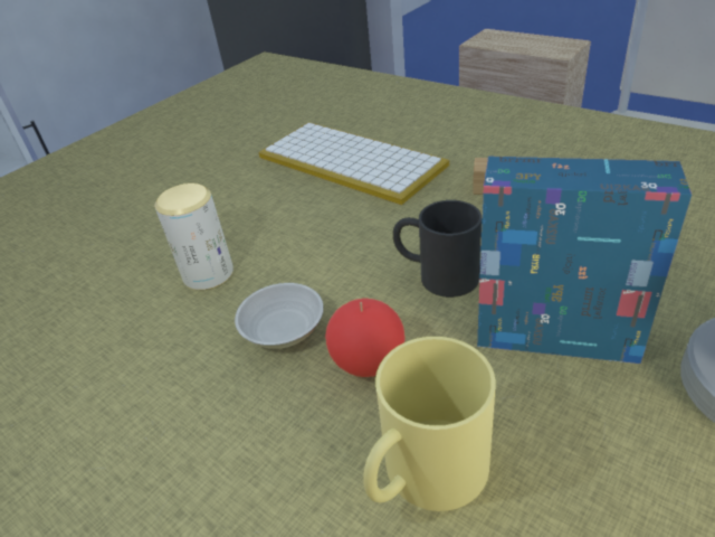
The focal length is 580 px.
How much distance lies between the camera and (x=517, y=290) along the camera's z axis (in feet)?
1.816

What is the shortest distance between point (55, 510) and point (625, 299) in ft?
1.800

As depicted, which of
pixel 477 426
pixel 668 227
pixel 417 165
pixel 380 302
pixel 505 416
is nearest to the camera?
pixel 477 426

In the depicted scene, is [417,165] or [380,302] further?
[417,165]

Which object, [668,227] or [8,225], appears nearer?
[668,227]

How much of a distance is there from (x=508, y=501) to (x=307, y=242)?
0.435 meters

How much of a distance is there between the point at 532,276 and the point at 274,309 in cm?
30.1

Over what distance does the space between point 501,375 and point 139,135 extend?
870 millimetres

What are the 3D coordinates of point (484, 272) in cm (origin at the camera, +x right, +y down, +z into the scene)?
(12.1, 0.4, 54.9)

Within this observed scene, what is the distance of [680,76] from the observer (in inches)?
70.04

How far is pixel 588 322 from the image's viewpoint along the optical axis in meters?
0.558

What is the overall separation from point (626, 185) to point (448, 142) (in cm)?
53.0

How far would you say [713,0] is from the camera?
1623 millimetres

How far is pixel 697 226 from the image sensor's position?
0.735m

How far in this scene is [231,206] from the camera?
34.97 inches

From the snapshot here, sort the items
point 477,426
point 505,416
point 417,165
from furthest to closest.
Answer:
point 417,165, point 505,416, point 477,426

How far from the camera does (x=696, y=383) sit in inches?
20.53

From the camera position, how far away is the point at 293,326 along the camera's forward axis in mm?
663

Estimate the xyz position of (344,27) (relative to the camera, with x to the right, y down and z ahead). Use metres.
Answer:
(-0.054, -1.006, 2.414)

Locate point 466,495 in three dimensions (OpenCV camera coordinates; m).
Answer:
(0.089, 0.185, 0.472)

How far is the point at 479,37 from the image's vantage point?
2.040 m

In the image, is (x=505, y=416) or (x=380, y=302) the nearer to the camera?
(x=505, y=416)

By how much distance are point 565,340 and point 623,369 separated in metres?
0.062
